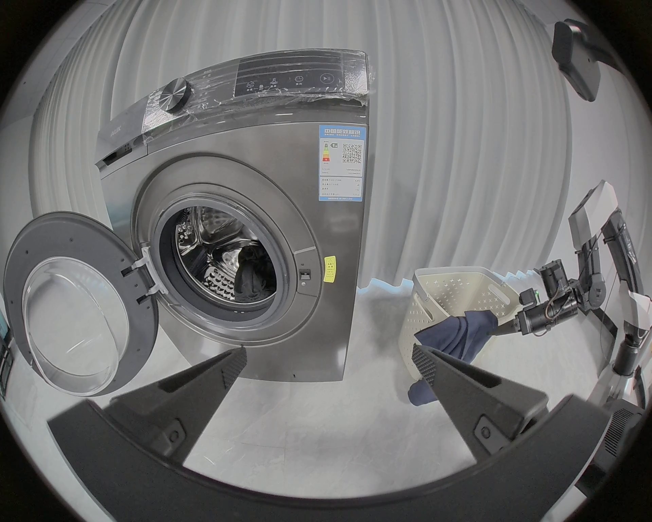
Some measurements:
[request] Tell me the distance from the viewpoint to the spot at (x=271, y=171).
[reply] 235 mm
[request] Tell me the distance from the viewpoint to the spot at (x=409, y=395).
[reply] 437 mm
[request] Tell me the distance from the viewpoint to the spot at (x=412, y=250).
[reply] 923 mm
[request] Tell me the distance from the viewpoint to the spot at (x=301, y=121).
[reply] 201 mm
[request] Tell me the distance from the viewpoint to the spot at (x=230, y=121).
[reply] 192 mm
